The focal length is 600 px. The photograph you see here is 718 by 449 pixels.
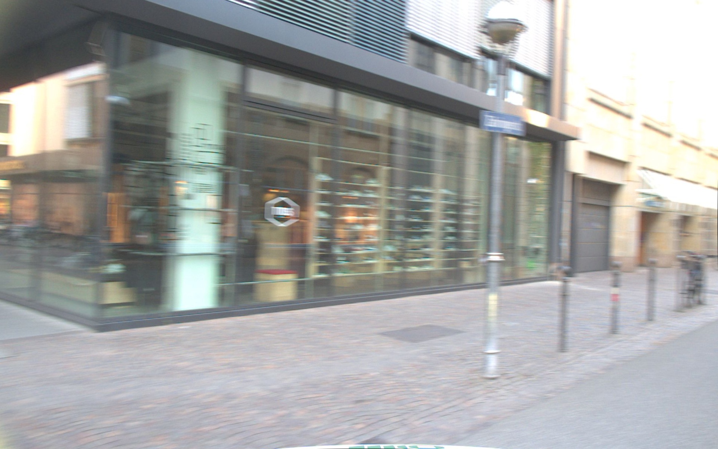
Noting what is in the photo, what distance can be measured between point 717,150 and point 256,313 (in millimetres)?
31845

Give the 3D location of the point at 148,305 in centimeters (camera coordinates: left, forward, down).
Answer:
(329, 918, 123)

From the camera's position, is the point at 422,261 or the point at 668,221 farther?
the point at 668,221

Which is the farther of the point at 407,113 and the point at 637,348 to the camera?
the point at 407,113

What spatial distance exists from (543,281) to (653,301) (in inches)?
104

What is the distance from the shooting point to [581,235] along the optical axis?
2048 centimetres

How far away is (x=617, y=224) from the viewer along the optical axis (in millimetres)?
22652

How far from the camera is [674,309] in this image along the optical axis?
11.5m

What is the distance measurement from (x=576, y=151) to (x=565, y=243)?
287 cm

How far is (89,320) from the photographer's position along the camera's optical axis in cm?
781

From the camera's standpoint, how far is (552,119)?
1531cm

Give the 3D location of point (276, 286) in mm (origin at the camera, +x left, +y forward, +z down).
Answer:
(1471, 9987, 1036)

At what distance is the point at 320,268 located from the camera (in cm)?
1263

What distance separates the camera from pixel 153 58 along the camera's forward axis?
9560mm

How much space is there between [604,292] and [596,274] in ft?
18.0

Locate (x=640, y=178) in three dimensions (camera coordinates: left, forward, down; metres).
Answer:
(-10.43, 22.82, -1.53)

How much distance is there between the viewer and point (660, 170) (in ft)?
82.4

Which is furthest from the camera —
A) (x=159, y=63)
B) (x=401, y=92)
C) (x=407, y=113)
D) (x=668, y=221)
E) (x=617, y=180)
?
(x=668, y=221)

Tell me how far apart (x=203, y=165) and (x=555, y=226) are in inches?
449

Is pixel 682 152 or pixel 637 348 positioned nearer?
pixel 637 348

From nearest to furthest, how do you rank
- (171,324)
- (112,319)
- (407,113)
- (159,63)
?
(112,319)
(171,324)
(159,63)
(407,113)

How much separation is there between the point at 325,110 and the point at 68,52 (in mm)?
4208

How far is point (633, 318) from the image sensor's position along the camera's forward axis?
1036 cm
